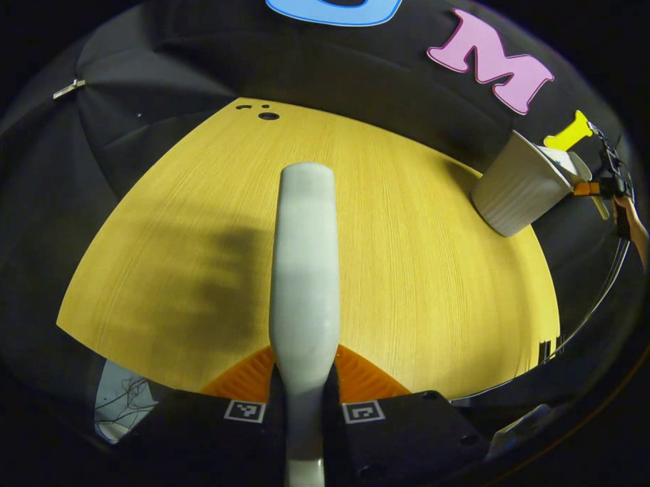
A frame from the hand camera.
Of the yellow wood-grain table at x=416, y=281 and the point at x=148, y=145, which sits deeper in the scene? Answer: The farther one is the point at x=148, y=145.
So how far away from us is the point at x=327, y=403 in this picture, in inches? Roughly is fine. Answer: The camera is 3 in from the point at x=327, y=403.
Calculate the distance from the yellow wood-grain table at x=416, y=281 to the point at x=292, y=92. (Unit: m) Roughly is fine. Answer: It comes to 0.58 m.
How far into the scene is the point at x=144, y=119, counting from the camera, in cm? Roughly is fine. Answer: Around 38 cm.
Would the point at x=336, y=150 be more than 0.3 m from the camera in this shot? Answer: yes
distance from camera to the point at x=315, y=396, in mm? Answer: Somewhere near 91 mm.
